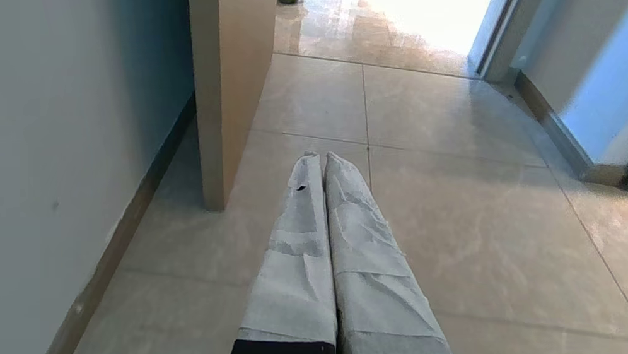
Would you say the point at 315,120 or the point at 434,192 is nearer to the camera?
the point at 434,192

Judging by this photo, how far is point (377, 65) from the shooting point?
1.872 metres

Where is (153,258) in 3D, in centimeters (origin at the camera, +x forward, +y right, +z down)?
(93.3, -37.8, 19.1)

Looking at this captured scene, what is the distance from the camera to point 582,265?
3.624 feet

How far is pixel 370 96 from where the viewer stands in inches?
64.99

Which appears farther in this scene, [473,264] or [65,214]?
[473,264]

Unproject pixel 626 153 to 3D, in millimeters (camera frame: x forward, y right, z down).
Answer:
(1328, 954, -73)

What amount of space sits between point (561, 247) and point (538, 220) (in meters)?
0.101

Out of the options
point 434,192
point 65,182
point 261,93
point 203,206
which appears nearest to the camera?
point 65,182

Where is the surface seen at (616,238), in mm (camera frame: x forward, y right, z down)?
(1203, 844, 172)

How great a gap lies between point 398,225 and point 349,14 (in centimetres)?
159.4

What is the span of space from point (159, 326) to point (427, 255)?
2.166 feet

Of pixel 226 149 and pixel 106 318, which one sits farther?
pixel 226 149

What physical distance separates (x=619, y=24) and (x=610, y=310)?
88.1 cm

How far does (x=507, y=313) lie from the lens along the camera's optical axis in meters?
0.958

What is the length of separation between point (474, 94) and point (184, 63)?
1181 mm

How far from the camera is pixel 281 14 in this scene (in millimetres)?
2220

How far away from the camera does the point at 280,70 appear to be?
1719 mm

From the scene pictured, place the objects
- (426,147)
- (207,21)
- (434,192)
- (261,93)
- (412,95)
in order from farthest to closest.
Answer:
1. (412,95)
2. (261,93)
3. (426,147)
4. (434,192)
5. (207,21)

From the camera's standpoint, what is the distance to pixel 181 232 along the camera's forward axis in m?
1.001

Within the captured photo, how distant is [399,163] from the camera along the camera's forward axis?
1340 millimetres

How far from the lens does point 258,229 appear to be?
1047 mm

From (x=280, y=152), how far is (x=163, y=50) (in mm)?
452
